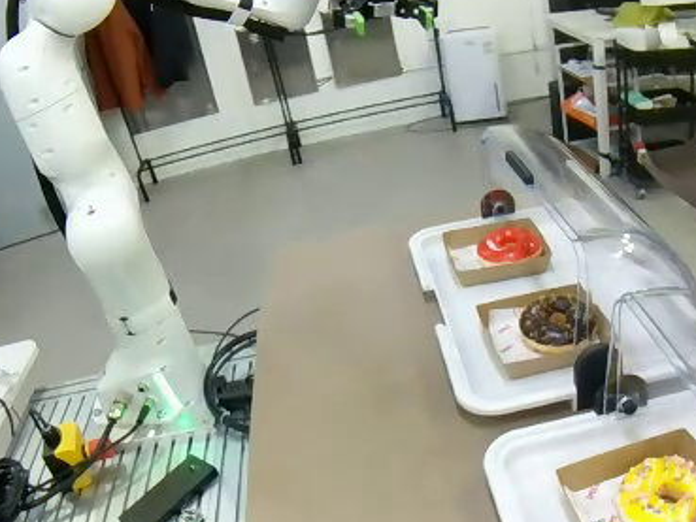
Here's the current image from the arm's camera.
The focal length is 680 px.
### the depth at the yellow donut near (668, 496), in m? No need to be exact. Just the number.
0.5

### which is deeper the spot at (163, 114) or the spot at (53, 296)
spot at (163, 114)

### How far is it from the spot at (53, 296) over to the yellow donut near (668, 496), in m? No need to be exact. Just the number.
3.3

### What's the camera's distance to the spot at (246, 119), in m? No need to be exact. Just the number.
4.2

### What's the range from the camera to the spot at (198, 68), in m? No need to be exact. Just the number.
4.0

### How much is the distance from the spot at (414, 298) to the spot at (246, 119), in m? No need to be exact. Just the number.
3.5

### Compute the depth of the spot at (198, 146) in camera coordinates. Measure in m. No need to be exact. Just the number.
4.2

